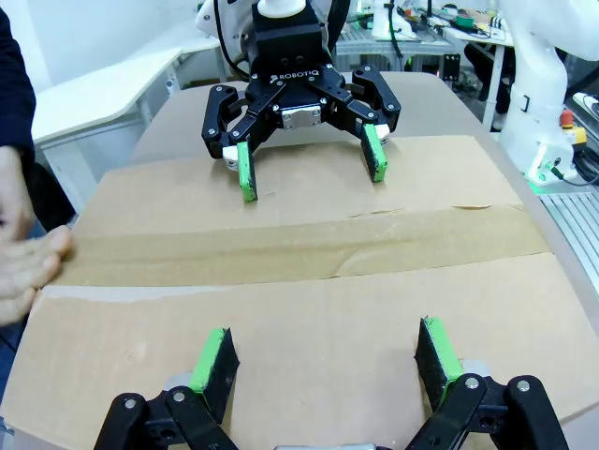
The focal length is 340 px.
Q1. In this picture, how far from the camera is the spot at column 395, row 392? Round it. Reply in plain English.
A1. It's roughly 5in from the lens.

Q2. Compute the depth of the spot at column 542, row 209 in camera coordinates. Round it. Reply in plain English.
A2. Its depth is about 13in.

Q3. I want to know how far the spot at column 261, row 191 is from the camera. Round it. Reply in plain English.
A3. That's 9in.

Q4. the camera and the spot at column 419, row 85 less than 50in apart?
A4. Yes

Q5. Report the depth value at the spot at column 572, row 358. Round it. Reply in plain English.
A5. 5in or so.

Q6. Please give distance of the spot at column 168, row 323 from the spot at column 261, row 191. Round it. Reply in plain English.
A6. Close to 5in.

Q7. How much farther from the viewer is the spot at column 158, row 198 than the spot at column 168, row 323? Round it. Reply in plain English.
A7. Close to 3in.

